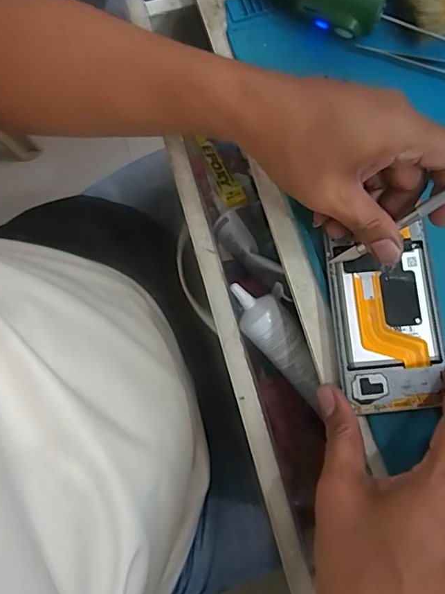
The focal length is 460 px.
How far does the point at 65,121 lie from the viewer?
11.72 inches

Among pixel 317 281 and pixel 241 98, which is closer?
pixel 241 98

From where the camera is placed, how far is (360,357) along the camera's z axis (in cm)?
31.6

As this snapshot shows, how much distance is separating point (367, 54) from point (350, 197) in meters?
0.155

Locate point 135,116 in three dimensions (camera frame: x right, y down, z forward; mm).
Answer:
(-54, -117, 283)

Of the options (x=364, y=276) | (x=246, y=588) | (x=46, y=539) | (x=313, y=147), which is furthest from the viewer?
(x=246, y=588)

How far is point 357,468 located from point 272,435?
0.506 feet

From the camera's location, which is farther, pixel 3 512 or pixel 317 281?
pixel 317 281

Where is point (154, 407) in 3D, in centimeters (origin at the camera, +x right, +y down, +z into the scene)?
(-4.4, 7.0, 34.1)

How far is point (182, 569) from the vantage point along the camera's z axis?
1.611 ft

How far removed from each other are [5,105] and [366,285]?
267mm

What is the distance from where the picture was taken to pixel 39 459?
26.9 centimetres

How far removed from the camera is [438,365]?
1.026ft

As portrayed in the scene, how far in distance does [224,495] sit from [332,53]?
0.427 m

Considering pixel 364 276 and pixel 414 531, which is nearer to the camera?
pixel 414 531

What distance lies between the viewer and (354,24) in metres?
0.311

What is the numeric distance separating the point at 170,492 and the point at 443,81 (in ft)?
1.189

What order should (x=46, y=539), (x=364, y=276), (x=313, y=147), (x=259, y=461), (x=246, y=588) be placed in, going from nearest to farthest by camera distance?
(x=313, y=147) → (x=46, y=539) → (x=364, y=276) → (x=259, y=461) → (x=246, y=588)

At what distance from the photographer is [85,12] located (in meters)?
0.275

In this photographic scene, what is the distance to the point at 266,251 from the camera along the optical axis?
39.6 centimetres

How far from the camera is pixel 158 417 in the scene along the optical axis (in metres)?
0.340

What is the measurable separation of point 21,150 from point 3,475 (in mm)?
1031

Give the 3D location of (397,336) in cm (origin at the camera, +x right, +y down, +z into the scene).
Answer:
(12.1, 2.4, 31.5)
